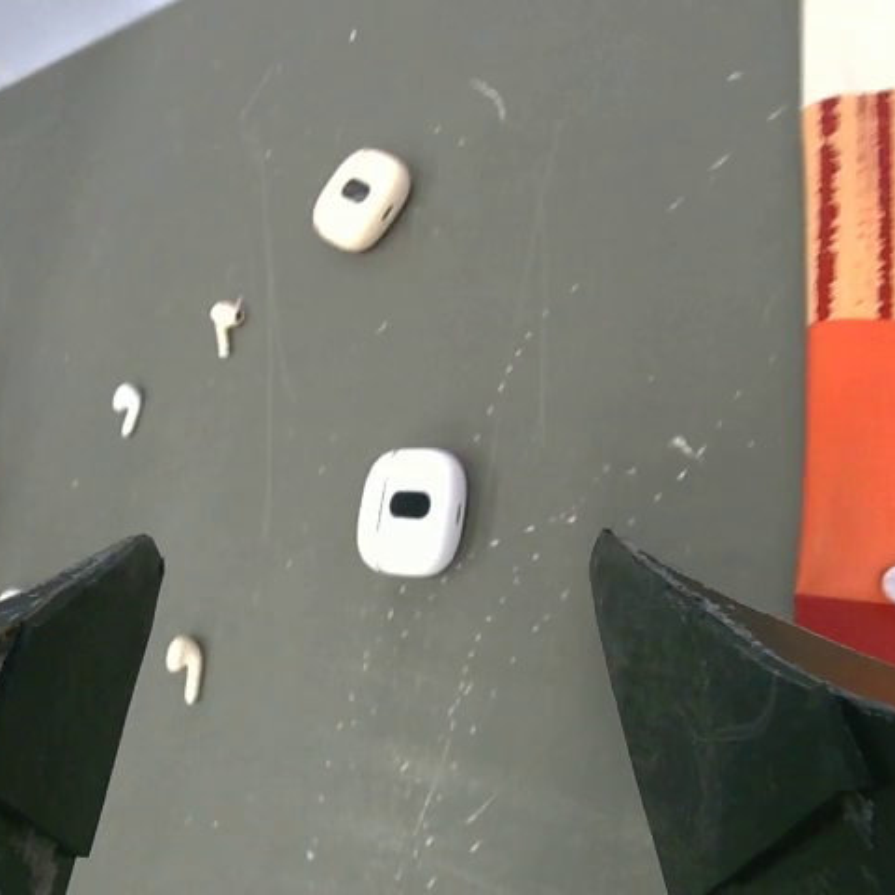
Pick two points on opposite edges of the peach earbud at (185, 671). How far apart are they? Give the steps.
Actual span ~ 3.1 cm
Endpoints: (185, 636), (185, 702)
Apparent span = 702 - 636 = 66 px
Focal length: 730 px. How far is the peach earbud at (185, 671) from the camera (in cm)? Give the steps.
Depth = focal length * actual span / apparent span = 730 * 3.1 / 66 = 34.3 cm
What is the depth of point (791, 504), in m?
0.243
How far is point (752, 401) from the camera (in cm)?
26.0
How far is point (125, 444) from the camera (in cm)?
45.1
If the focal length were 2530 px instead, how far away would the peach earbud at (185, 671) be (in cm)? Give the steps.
Depth = focal length * actual span / apparent span = 2530 * 3.1 / 66 = 118.8 cm
